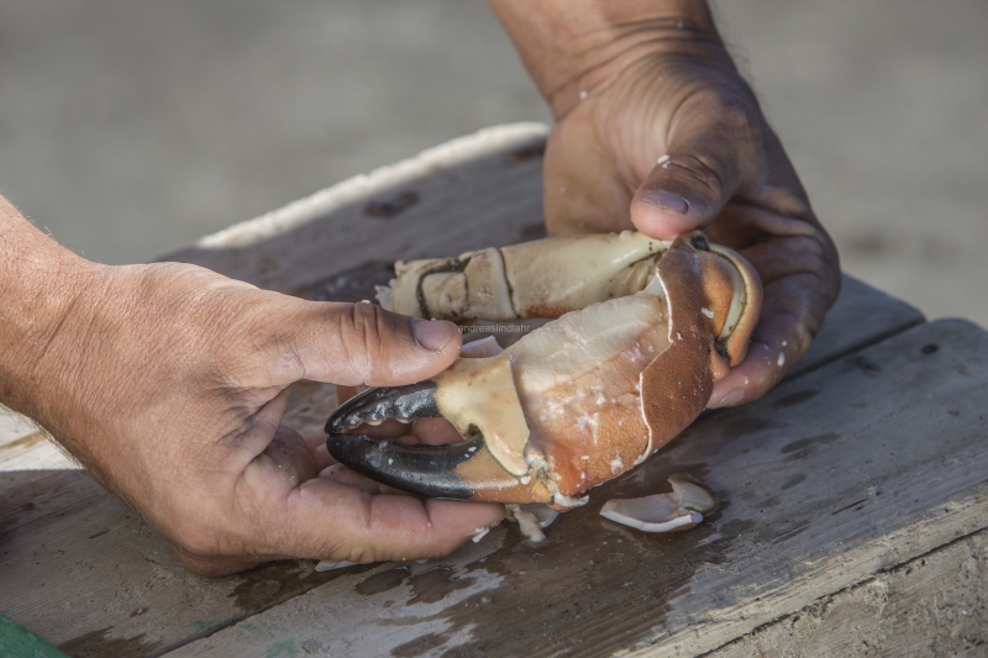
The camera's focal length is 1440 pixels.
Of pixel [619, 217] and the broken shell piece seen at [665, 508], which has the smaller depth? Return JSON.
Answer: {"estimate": "broken shell piece seen at [665, 508]"}
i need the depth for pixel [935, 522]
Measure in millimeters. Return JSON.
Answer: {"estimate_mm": 447}
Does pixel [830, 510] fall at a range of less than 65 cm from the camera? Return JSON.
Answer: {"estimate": true}
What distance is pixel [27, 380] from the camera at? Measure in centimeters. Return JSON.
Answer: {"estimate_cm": 46.2}
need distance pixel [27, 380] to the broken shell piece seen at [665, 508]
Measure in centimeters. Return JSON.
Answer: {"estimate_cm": 20.8}
